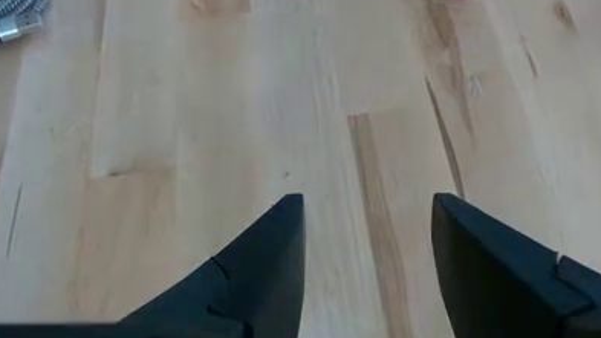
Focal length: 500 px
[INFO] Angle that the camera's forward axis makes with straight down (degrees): 25
